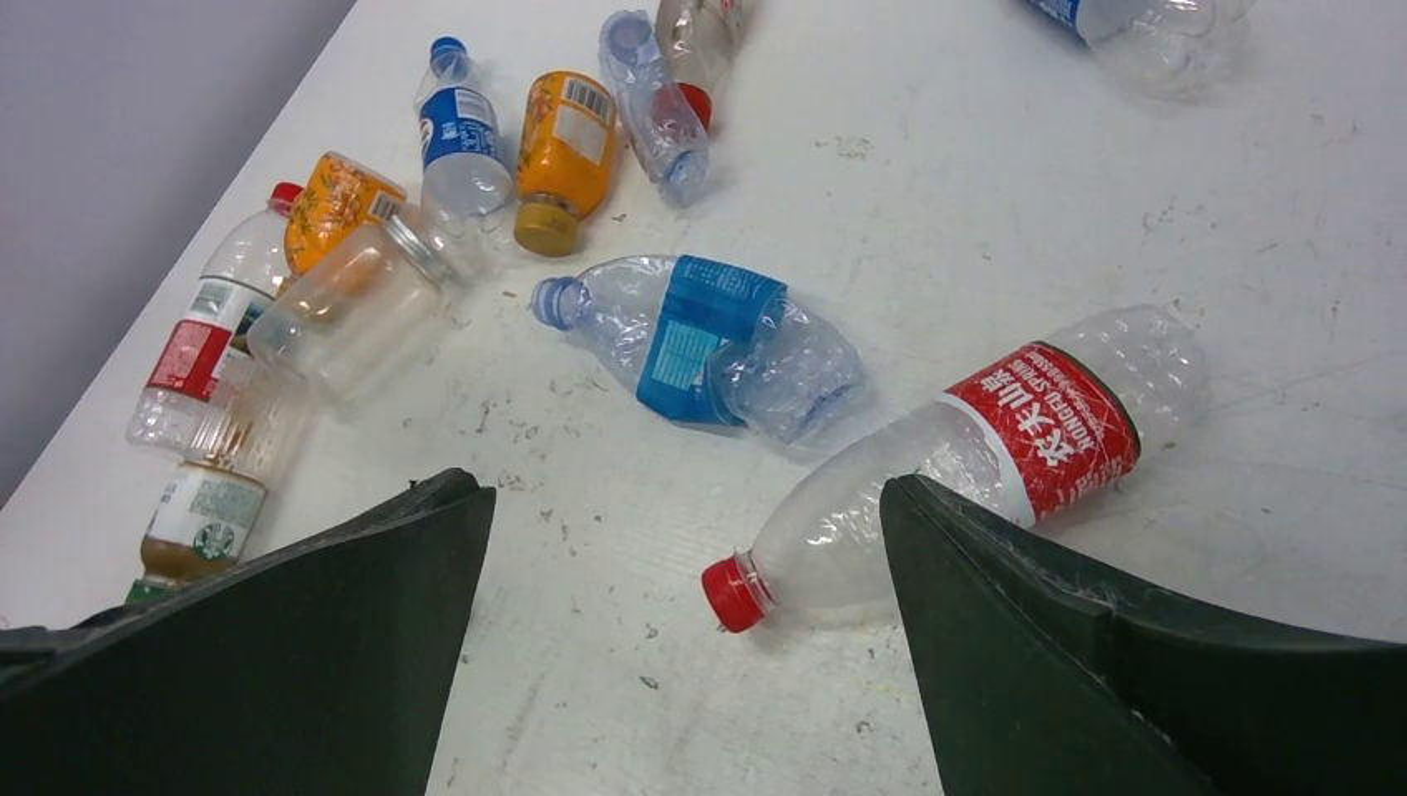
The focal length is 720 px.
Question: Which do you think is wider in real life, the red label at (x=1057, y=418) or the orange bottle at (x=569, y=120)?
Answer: The orange bottle

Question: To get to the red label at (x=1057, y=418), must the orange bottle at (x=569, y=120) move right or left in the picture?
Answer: Right

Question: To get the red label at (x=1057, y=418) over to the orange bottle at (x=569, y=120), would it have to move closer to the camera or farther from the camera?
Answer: Farther

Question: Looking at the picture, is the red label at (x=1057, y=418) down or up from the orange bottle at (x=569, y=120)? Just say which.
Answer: Down

